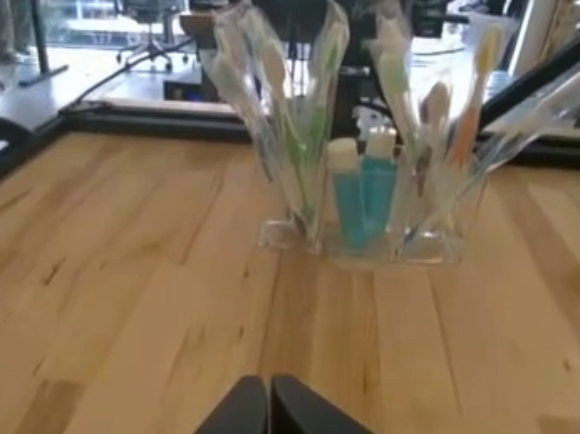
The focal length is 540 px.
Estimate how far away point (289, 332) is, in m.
0.378
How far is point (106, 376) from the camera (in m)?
0.339
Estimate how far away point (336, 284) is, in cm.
43.1
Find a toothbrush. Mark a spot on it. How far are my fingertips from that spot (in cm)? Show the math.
Where the fingertips would meet: at (271, 389), depth ~ 11.0 cm
Toothbrush: at (488, 54), depth ~ 35.9 cm
Ahead = object depth - fingertip depth = 35.9 - 11.0 = 24.9 cm
Right of the fingertips ~ 16.8 cm
Down from the fingertips ~ -18.0 cm
Straight-line distance = sqrt(ahead**2 + right**2 + down**2) = sqrt(24.9**2 + 16.8**2 + (-18.0)**2) = 35.0 cm
